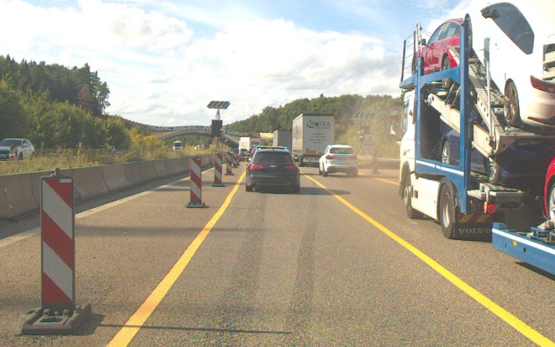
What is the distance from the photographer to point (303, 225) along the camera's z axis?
1477 cm

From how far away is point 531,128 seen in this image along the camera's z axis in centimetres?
1068

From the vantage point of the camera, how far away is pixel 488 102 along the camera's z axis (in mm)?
11693

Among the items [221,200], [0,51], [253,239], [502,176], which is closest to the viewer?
[0,51]

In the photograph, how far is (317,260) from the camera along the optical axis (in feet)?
34.0

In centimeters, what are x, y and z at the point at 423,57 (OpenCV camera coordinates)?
(305, -231, 1569)

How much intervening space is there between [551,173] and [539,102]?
3.88ft

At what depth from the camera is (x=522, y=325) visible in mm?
6612

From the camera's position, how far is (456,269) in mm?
9768

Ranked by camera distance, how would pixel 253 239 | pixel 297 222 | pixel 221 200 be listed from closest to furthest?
pixel 253 239 < pixel 297 222 < pixel 221 200

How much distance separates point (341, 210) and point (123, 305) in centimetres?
1229

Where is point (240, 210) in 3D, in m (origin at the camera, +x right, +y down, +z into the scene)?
(-0.88, 0.83, 17.99)

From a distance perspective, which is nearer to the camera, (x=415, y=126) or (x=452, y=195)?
(x=452, y=195)

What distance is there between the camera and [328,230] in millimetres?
13887

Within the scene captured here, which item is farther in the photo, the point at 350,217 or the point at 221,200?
the point at 221,200

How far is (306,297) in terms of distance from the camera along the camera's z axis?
773cm

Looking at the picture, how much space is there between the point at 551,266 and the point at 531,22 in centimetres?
365

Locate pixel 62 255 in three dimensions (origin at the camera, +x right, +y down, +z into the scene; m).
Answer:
(-1.82, 0.66, 6.48)

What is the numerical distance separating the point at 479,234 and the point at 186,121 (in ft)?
29.2

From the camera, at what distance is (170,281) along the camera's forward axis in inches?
336

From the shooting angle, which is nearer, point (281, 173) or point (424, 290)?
point (424, 290)

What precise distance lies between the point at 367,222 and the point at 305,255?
5.34 metres

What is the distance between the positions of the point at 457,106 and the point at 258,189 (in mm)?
14138
